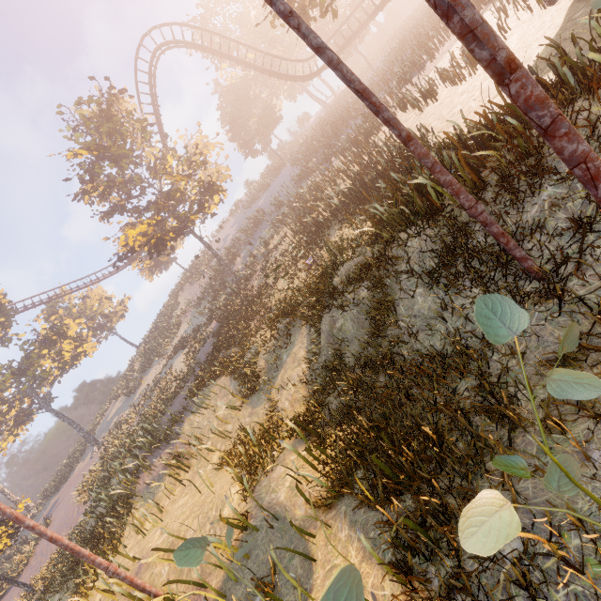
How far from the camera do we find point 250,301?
18.5 metres

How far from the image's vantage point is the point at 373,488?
464 cm

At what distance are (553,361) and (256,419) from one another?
9408 millimetres

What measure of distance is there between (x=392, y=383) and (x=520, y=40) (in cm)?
1432

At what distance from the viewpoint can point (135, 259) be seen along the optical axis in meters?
43.2

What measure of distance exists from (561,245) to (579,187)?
1217 mm

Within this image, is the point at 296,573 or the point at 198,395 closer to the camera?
the point at 296,573

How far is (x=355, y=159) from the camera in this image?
66.9ft

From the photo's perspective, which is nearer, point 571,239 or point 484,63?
point 484,63

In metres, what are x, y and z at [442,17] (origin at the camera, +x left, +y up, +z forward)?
(-0.94, 1.87, 1.99)

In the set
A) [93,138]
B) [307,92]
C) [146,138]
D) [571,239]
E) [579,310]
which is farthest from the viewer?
[307,92]

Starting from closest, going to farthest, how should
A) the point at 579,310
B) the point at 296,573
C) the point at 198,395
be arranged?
the point at 579,310
the point at 296,573
the point at 198,395

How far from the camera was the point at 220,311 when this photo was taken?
987 inches

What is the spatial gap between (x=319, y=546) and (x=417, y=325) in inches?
168

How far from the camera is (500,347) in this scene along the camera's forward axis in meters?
4.66

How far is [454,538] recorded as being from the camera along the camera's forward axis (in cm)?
329

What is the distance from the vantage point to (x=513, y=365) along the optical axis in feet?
14.3

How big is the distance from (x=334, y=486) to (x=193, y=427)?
10246mm

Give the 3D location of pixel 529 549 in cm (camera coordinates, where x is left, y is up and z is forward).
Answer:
(-210, -228, 275)

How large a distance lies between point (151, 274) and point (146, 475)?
38.4m

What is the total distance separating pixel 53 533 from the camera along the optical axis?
634 cm

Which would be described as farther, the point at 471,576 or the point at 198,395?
the point at 198,395

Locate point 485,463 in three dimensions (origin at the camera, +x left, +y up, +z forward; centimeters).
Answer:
(-222, -196, 361)
